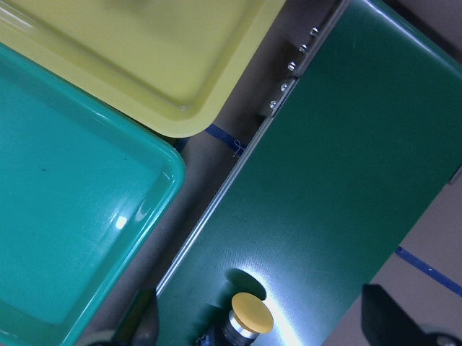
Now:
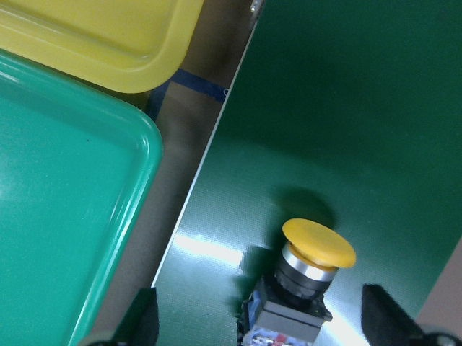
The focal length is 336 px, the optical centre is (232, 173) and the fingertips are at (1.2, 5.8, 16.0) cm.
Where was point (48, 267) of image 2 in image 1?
[73, 249]
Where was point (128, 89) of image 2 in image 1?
[171, 134]
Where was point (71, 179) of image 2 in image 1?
[106, 185]
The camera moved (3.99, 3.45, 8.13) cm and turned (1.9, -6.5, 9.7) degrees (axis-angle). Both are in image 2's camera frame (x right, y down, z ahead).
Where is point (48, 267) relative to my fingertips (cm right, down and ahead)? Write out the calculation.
In image 1: (73, 249)
Lens distortion: small
With the camera's turn undone = (73, 249) rotated by (-1.9, 6.5, -9.7) degrees = (131, 279)
Parallax in x = 131 − 48 = 83 px
Pixels from centre = 131 − 232 = -101 px
Depth = (focal length × move right − pixels from centre × move ahead) ÷ parallax = (336 × 3.99 − (-101) × 8.13) ÷ 83 = (1340.64 − (-821.13)) ÷ 83 = 2161.77 ÷ 83 = 26.0 cm
Right of the camera = (x − centre x) × depth ÷ focal length = (48 − 232) × 26.0 ÷ 336 = -14.2 cm
Down from the camera = (y − centre y) × depth ÷ focal length = (267 − 173) × 26.0 ÷ 336 = 7.3 cm
From the fingertips = (right, down, depth) − fingertips = (-14.2, 7.3, 26.0) − (1.2, 5.8, 16.0) = (-15.4, 1.5, 10.0) cm
Between the fingers? no
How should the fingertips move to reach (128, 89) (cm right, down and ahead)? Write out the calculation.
In image 1: (171, 134)
Lens distortion: small
With the camera's turn undone = (171, 134) rotated by (-1.9, 6.5, -9.7) degrees = (205, 153)
Parallax in x = 205 − 128 = 77 px
Pixels from centre = 205 − 232 = -27 px
Depth = (focal length × move right − pixels from centre × move ahead) ÷ parallax = (336 × 3.99 − (-27) × 8.13) ÷ 77 = (1340.64 − (-219.51)) ÷ 77 = 1560.15 ÷ 77 = 20.3 cm
Right of the camera = (x − centre x) × depth ÷ focal length = (128 − 232) × 20.3 ÷ 336 = -6.3 cm
Down from the camera = (y − centre y) × depth ÷ focal length = (89 − 173) × 20.3 ÷ 336 = -5.1 cm
From the fingertips = (right, down, depth) − fingertips = (-6.3, -5.1, 20.3) − (1.2, 5.8, 16.0) = (-7.5, -10.9, 4.3) cm
Between the fingers? no
